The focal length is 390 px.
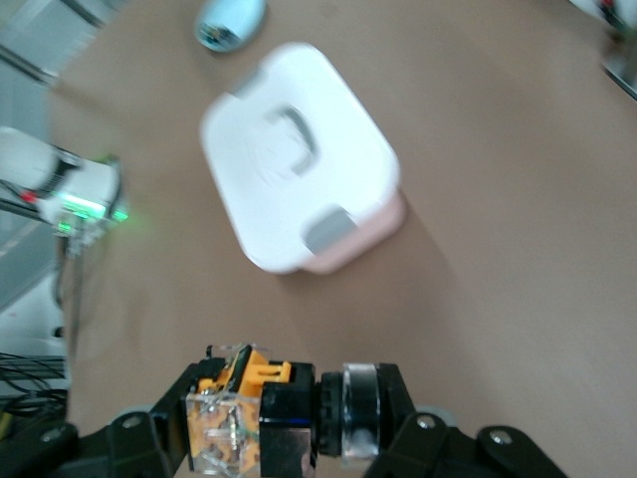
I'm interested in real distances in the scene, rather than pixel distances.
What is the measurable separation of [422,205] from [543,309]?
221 millimetres

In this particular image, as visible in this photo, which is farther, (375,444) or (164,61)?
(164,61)

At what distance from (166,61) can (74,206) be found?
457 millimetres

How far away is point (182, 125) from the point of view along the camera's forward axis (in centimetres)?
92.3

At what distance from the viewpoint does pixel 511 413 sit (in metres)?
0.473

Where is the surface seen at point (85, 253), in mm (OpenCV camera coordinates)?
(-586, 32, 949)

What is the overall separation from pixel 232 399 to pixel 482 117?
60.4 cm

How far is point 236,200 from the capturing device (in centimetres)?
56.8

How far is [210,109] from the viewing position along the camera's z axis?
0.895 m

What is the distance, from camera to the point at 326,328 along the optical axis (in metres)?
0.610

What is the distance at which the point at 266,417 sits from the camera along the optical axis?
12.1 centimetres

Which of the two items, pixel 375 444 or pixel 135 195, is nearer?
pixel 375 444

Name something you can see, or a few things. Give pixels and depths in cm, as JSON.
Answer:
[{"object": "switch", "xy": [261, 410], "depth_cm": 12.2}]

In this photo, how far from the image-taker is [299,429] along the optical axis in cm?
12.0

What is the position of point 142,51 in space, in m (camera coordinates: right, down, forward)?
(-0.517, -0.549, 1.107)

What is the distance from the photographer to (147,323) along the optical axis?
786 mm

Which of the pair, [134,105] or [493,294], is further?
[134,105]

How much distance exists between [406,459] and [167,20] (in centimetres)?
129.9
